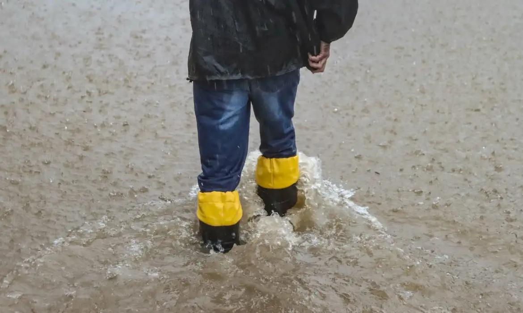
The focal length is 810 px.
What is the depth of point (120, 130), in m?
3.734
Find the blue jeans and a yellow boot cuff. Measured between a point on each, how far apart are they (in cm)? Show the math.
Blue jeans: pixel (234, 125), depth ≈ 276.0 cm
Yellow boot cuff: pixel (219, 208), depth ≈ 279.1 cm
Gap across the image ≈ 29.0 cm
Depth gap = 279.1 - 276.0 = 3.1 cm
Total distance = sqrt(gap across the image^2 + depth gap^2) = sqrt(29.0^2 + 3.1^2) = 29.2 cm
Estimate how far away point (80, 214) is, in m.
3.130
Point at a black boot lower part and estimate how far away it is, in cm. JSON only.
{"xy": [279, 199], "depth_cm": 309.6}
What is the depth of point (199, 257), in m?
2.901
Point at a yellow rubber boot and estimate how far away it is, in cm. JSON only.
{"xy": [219, 219], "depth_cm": 281.8}
